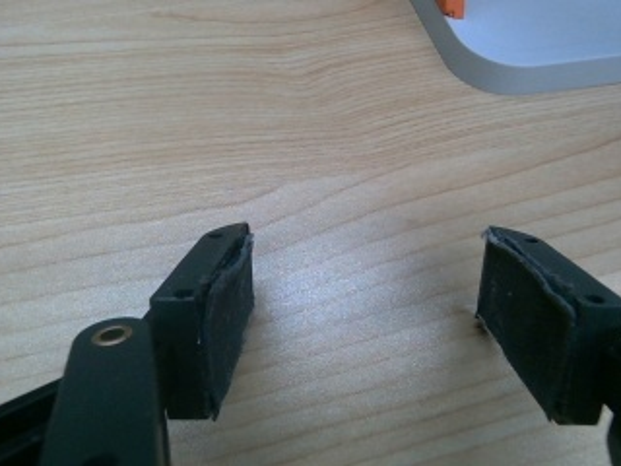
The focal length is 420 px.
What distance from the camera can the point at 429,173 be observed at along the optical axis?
132 mm

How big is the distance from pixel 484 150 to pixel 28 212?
0.462ft

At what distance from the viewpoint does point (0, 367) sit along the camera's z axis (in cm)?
10.2

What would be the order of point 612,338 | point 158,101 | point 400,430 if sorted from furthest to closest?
point 158,101 → point 400,430 → point 612,338

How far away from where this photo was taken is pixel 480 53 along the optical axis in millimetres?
145

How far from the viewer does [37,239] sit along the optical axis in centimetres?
12.0

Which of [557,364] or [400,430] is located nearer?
[557,364]

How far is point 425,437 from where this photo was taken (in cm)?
9.4

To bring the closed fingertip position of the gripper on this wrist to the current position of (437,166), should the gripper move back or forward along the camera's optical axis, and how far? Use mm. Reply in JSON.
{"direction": "forward", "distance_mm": 20}

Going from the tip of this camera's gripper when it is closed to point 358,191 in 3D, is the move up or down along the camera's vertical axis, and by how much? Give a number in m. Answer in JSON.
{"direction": "up", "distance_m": 0.020}

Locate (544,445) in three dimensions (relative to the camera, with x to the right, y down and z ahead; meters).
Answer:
(0.053, 0.048, 0.093)

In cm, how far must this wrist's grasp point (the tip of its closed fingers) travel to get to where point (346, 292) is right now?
0.9

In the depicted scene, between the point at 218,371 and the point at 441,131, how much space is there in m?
0.108

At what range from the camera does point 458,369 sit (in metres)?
0.101

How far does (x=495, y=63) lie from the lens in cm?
14.3

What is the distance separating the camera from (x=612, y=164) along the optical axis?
13.4cm

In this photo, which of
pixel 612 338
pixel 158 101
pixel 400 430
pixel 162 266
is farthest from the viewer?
pixel 158 101

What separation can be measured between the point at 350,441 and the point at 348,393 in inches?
0.41

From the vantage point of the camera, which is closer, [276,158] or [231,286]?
[231,286]

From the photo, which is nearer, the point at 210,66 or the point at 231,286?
the point at 231,286

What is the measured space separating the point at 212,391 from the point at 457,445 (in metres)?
0.058

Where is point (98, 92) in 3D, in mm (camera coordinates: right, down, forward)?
(-74, -49, 149)

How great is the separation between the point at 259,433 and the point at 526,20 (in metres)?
0.171

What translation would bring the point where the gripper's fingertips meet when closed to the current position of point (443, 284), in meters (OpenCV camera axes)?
(0.022, 0.006, 0.000)

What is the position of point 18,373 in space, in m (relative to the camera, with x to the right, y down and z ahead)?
(-0.069, 0.033, 0.101)

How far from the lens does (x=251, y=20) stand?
170 millimetres

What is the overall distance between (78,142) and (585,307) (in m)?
0.144
